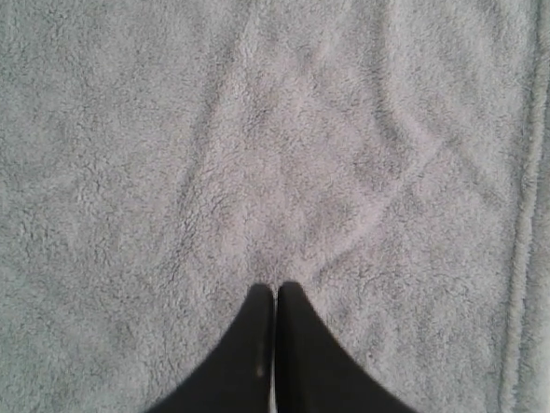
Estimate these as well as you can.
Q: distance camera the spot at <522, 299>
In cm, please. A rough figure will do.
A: It's roughly 21 cm from the lens.
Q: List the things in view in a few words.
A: Grey fuzzy cloth, dark gripper fingers
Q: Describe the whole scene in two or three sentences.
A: A grey, fuzzy cloth with soft wrinkles fills nearly the whole view, with a raised edge or fold running down the right side. Two dark gripper fingers point up from the bottom centre, close together. No other objects are lying on the cloth.
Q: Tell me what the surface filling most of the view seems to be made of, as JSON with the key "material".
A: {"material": "soft, fuzzy fabric"}
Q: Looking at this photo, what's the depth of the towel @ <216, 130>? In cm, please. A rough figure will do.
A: Depth: 21 cm.
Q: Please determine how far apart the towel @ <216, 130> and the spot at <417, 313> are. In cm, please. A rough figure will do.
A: It comes to 12 cm.
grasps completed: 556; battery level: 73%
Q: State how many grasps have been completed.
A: 556 grasps have been completed.
